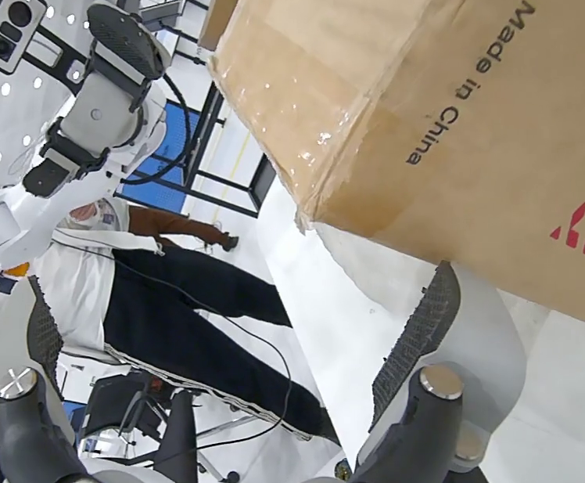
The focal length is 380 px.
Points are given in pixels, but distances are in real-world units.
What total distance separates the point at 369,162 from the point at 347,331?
25.0 centimetres

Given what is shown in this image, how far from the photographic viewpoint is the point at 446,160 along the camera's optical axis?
0.331ft

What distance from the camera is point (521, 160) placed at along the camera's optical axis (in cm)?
10.4

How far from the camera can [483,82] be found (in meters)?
0.093

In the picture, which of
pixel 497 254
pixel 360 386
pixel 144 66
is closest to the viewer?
pixel 497 254

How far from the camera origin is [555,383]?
0.597 feet

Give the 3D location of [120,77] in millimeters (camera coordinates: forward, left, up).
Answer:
(258, 126, 120)

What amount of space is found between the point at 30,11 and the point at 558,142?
0.343 meters

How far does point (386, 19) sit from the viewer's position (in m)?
0.094

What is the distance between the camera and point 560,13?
0.089 meters

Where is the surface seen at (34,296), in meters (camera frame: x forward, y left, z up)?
(0.094, 0.072, -0.015)

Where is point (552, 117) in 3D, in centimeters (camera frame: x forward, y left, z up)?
(10.0, -6.4, 3.1)

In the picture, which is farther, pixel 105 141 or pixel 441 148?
pixel 105 141

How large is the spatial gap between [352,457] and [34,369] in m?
0.262

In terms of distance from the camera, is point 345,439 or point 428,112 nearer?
point 428,112

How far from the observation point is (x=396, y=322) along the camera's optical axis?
0.929 feet

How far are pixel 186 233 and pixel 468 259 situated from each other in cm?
242.9

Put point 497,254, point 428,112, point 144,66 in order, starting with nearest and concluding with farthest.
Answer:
point 428,112, point 497,254, point 144,66

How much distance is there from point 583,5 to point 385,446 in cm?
10.4

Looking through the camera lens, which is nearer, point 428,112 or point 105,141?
point 428,112

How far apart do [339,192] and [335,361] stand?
0.255 meters

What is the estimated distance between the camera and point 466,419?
85 millimetres

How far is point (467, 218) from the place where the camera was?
110 mm
